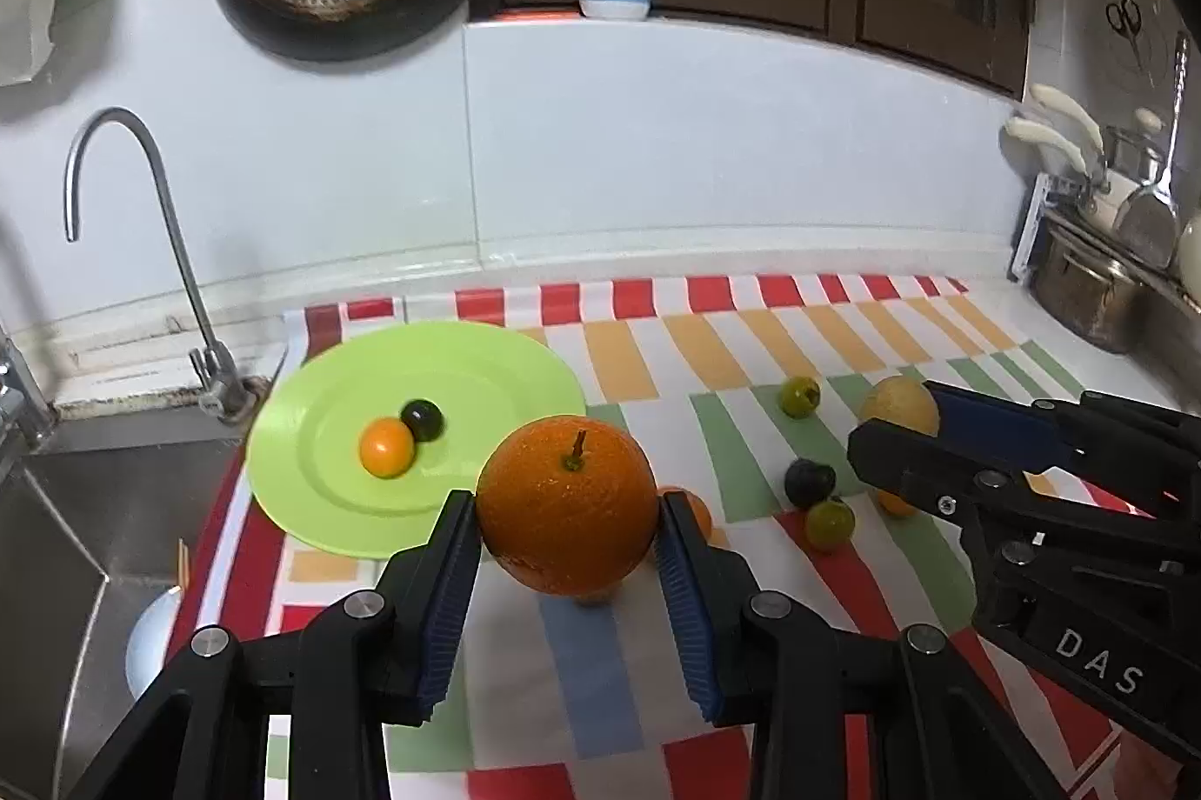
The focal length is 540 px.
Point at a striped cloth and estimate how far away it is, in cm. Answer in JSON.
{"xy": [599, 657], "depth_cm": 21.4}
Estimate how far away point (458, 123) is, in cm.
38.3
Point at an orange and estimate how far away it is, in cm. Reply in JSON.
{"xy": [569, 505], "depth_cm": 9.7}
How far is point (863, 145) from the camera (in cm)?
44.7
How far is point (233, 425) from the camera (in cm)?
36.7
